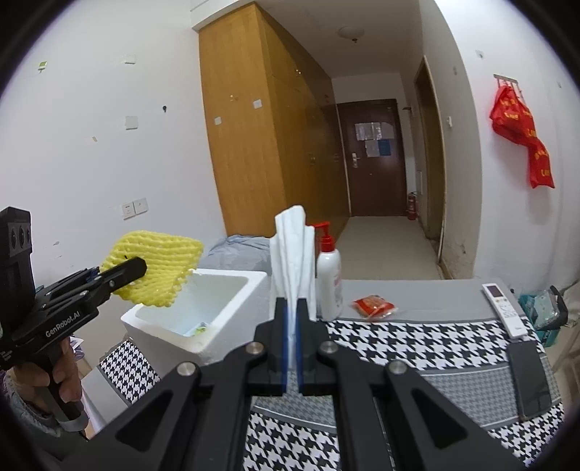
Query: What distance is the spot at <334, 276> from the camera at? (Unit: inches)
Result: It's roughly 16.0 inches from the lens.
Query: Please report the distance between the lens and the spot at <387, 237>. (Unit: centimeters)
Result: Close to 274.7 centimeters.
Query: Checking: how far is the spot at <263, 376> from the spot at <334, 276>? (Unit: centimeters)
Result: About 35.1 centimeters.
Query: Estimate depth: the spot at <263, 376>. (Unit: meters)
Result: Approximately 0.068 meters.
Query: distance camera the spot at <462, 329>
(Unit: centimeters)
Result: Estimated at 31.1 centimeters.
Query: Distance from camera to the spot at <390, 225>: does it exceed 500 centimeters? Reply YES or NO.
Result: NO
